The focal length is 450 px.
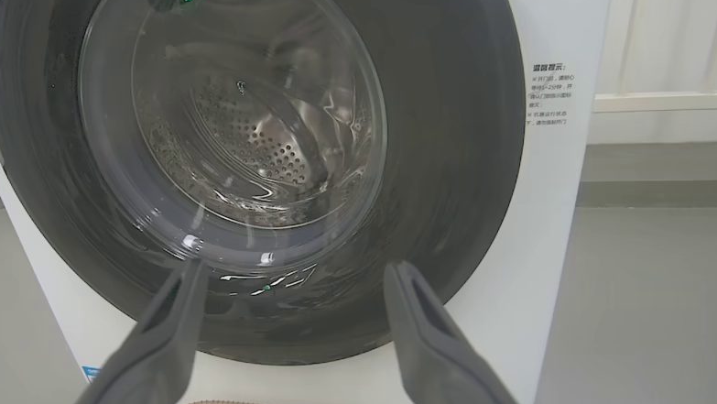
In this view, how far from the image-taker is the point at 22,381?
2.234 feet

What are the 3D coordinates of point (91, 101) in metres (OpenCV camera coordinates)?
(-0.253, -0.096, 0.388)

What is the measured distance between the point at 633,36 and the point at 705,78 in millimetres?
184

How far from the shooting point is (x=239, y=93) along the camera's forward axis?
40.2cm

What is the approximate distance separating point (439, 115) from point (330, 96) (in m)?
0.108

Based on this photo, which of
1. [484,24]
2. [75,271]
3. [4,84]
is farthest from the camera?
[75,271]

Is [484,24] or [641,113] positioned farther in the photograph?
[641,113]

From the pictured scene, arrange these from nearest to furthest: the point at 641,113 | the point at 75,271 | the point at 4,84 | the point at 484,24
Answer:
the point at 484,24 < the point at 4,84 < the point at 75,271 < the point at 641,113

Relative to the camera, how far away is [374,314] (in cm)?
39.8

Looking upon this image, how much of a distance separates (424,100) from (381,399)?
35.0cm

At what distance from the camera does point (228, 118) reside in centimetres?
41.5

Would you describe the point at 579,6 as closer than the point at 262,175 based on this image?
Yes

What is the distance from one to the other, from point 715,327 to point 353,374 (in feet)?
2.121

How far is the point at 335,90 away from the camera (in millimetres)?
382

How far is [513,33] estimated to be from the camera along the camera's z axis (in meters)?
0.286

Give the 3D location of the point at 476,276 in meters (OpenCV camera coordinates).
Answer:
(0.103, 0.067, 0.423)

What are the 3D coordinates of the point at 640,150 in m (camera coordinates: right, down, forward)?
(0.705, -0.129, 1.248)

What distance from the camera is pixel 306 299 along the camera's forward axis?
416mm

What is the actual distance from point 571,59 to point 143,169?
38.8cm

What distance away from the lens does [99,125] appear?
15.77 inches

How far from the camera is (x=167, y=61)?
1.265 feet

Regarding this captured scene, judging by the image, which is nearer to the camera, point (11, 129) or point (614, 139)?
point (11, 129)

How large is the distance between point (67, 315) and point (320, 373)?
324 millimetres
